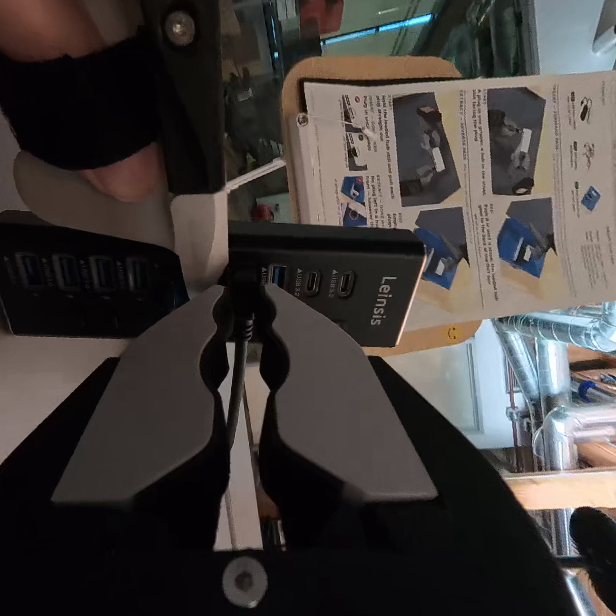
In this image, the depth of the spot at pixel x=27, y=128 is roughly 7.7 centimeters.
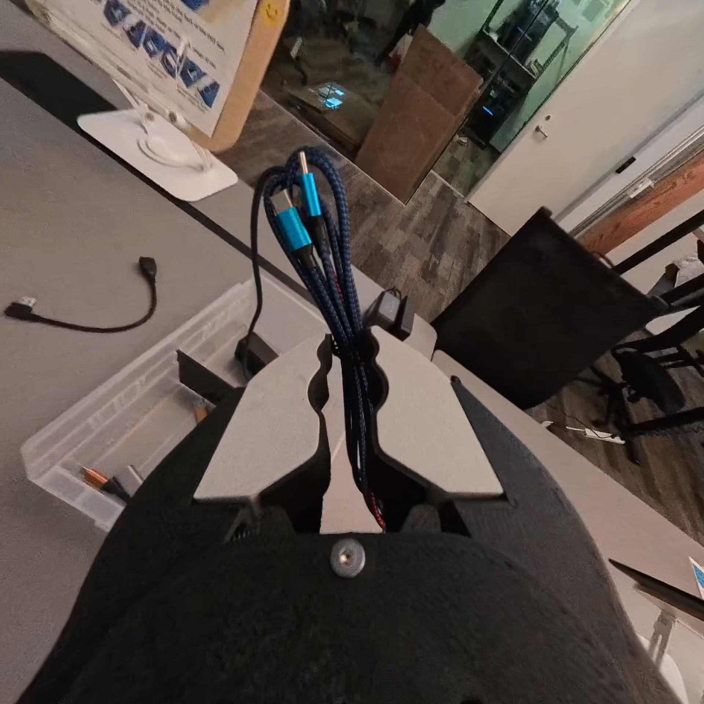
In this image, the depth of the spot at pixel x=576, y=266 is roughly 69.8 centimeters.
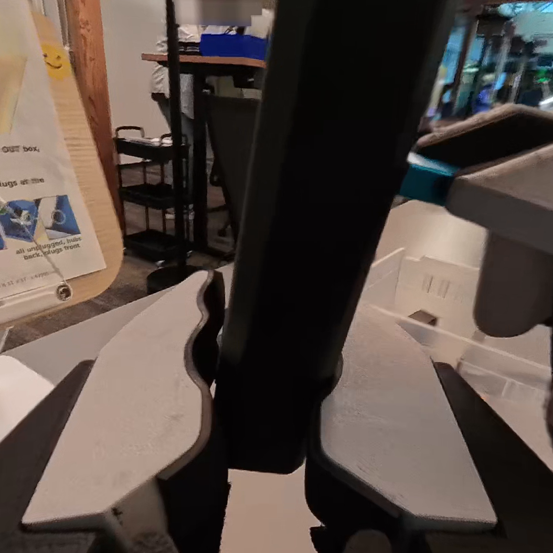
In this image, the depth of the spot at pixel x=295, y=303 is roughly 7.3 centimeters.
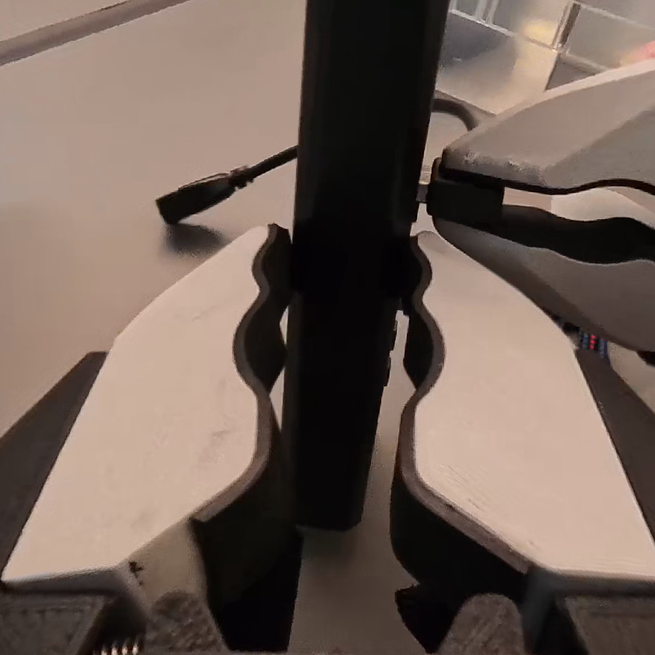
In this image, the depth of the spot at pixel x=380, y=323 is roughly 12.8 centimeters.
